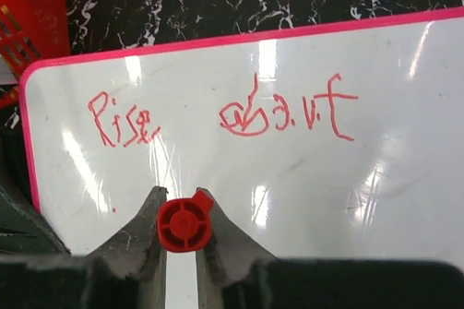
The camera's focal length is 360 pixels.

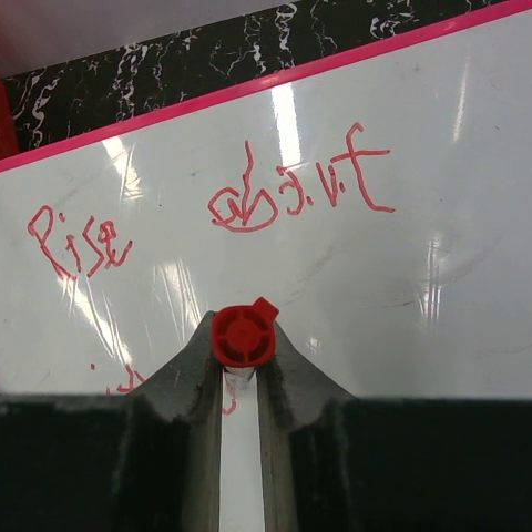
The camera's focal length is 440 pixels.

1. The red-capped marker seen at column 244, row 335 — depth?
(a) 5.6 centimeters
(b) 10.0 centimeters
b
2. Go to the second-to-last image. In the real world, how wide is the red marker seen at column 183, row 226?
1.4 centimeters
